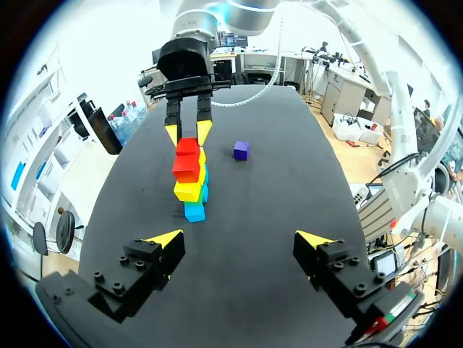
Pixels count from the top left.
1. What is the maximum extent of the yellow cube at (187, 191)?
That's around 1.5 in.
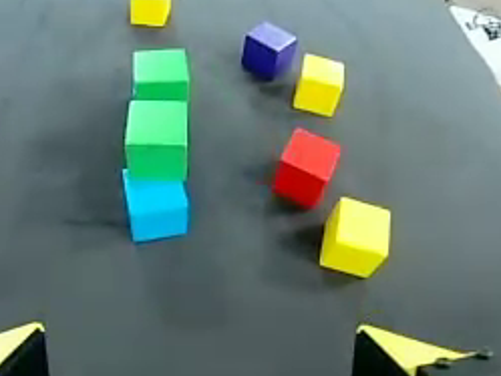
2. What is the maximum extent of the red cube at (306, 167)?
That's around 1.7 in.
